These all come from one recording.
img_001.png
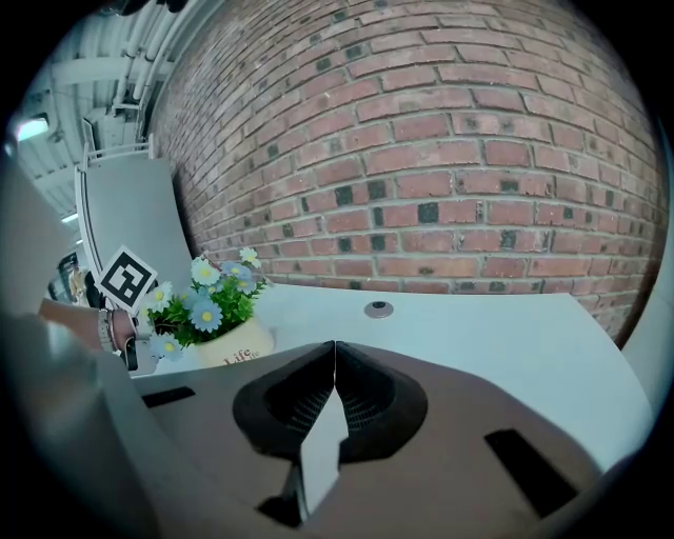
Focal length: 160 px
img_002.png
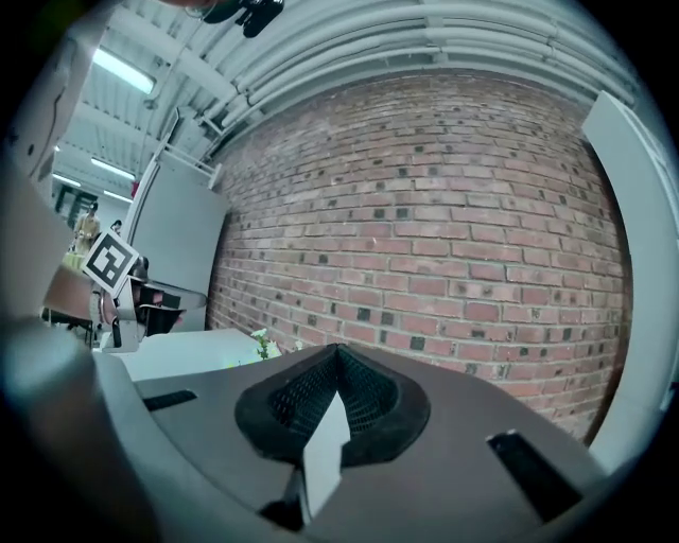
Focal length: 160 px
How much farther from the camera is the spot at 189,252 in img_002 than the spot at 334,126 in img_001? 0.427 metres
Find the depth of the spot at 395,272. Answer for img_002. 0.488 metres
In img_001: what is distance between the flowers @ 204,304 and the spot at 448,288 0.448 metres
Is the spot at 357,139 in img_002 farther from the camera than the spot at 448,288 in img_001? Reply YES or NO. YES
